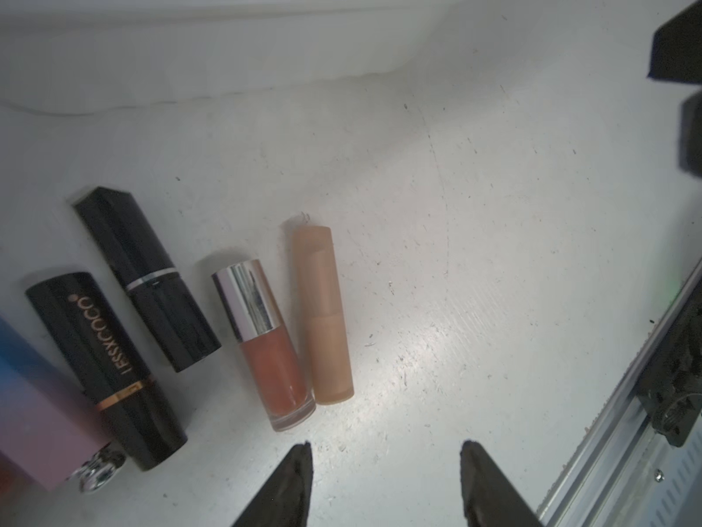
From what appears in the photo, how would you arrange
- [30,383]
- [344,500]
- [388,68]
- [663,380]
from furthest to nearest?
[663,380], [388,68], [344,500], [30,383]

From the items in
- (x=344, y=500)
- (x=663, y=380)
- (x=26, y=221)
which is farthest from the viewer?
(x=663, y=380)

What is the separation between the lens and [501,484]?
7.0cm

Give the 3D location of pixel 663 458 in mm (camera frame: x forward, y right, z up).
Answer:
(238, 288, -168)

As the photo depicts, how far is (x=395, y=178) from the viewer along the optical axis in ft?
0.62

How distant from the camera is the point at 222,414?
0.15m

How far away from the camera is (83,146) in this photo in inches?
5.69

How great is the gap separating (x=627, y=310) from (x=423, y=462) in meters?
0.23

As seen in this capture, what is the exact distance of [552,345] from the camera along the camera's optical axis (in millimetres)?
215

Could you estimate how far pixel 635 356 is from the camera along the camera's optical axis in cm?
24.3

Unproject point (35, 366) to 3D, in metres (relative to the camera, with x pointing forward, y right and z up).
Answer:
(0.120, -0.119, -0.037)

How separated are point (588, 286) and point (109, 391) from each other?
1.036 ft

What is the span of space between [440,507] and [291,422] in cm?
11.7

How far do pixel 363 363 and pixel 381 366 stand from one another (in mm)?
12

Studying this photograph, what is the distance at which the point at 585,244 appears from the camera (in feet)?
0.77

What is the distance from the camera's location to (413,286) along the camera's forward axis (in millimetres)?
186

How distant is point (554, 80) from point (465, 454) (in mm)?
282

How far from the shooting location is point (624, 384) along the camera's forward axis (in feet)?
0.77

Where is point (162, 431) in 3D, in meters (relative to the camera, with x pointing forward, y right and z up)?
(0.125, -0.078, -0.066)

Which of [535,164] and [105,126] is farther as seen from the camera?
[535,164]

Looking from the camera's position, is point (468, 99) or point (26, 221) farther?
point (468, 99)

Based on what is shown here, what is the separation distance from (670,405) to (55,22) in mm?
422

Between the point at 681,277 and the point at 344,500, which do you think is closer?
the point at 344,500
